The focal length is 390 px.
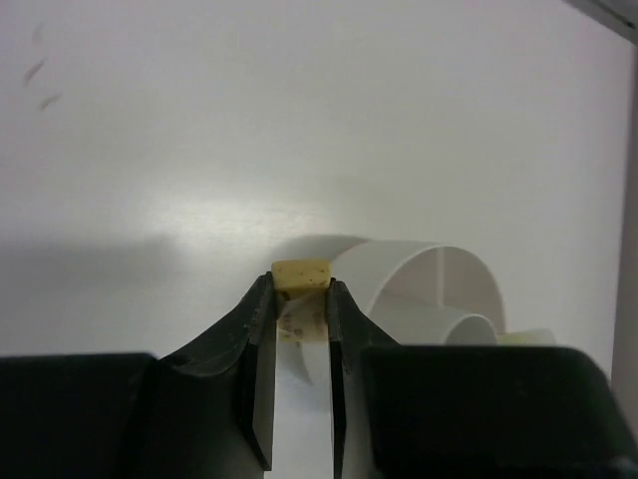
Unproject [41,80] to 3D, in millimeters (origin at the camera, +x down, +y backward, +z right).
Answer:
(-91, -220, -160)

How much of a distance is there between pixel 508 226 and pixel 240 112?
1.094ft

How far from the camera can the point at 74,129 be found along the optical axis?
229 mm

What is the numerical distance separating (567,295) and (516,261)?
134 millimetres

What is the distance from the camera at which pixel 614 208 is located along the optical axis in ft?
1.93

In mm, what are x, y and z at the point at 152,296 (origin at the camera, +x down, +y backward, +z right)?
(38, -257, -113)

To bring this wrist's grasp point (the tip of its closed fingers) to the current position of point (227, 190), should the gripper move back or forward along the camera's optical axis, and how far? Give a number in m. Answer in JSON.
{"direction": "forward", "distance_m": 0.130}

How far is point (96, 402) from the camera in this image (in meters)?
0.04

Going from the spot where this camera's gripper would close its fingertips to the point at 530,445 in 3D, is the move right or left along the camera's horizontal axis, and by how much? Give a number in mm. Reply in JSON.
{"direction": "right", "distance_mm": 22}

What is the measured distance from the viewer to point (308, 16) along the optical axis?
304mm

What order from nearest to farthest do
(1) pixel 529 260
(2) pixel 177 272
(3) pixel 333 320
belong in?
(3) pixel 333 320
(2) pixel 177 272
(1) pixel 529 260

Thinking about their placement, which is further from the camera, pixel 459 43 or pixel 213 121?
pixel 459 43

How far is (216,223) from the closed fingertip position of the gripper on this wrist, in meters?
0.15

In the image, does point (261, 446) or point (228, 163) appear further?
point (228, 163)

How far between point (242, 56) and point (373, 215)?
0.17 metres

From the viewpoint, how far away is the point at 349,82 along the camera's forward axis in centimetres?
32.7

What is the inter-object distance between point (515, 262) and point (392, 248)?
0.863 ft

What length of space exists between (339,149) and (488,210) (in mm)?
205

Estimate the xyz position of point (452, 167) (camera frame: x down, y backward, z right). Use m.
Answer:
(-0.074, -0.398, 0.132)

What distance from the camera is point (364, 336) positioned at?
8.9cm

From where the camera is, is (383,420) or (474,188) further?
(474,188)

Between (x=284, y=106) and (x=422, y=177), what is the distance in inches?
6.04

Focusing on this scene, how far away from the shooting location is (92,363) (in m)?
0.04

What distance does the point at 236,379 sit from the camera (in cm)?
7.5

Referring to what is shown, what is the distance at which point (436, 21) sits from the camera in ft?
1.23

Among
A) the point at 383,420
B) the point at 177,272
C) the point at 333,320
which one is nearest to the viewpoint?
the point at 383,420

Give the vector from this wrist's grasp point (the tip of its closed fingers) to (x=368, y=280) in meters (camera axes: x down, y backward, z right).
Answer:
(0.008, -0.099, 0.036)
